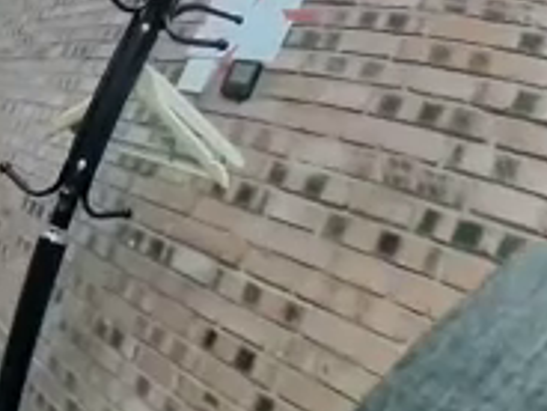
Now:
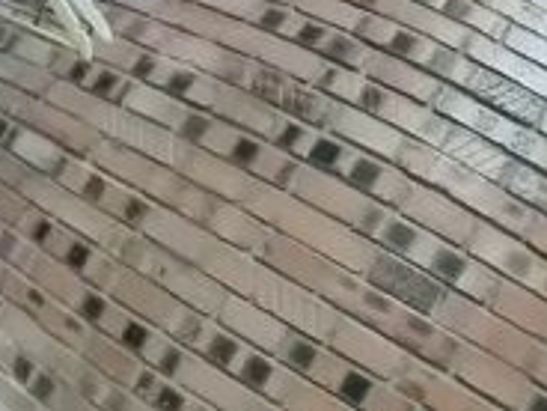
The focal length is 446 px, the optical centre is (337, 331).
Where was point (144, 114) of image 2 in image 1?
[286, 220]
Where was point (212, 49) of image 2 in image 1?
[338, 146]
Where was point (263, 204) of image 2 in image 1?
[414, 294]
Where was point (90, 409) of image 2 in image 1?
out of view
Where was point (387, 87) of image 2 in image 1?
[519, 153]
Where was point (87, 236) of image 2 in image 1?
[251, 341]
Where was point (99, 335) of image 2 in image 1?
out of view
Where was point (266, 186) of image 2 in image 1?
[414, 276]
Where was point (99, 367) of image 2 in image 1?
out of view
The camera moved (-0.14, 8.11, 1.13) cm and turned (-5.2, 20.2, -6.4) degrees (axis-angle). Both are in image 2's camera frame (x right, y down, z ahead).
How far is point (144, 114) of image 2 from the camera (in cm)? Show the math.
In image 1: (286, 220)
Lens distortion: too large to triangulate
Depth by eye: about 72.4 cm
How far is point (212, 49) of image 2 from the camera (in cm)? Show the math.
In image 1: (338, 146)
Lens distortion: too large to triangulate
Depth by eye: about 71.8 cm
